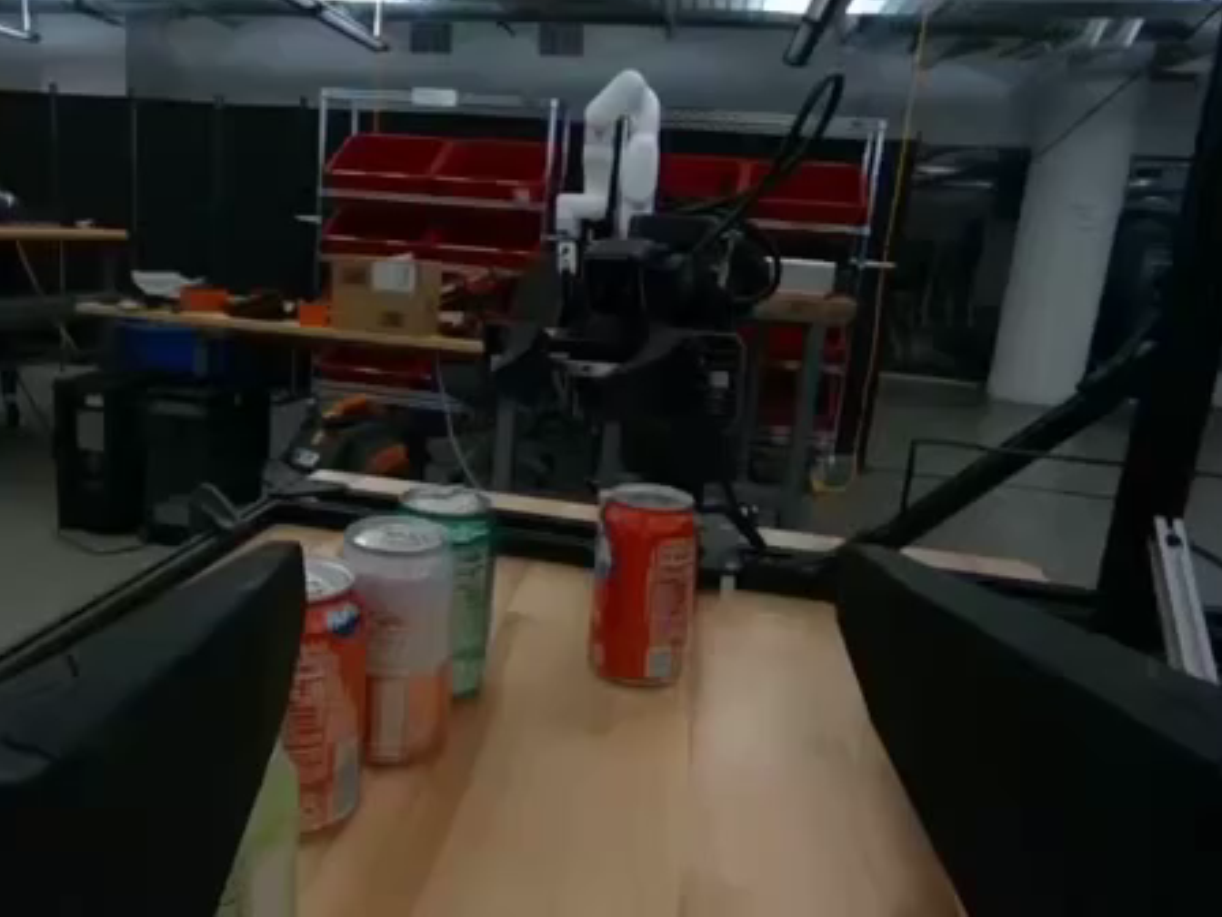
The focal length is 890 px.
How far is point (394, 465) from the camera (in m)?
2.558
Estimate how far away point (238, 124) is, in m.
4.185
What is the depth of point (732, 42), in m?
4.945
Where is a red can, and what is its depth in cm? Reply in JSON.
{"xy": [645, 549], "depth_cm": 55.1}
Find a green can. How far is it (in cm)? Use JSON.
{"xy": [451, 506], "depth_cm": 52.5}
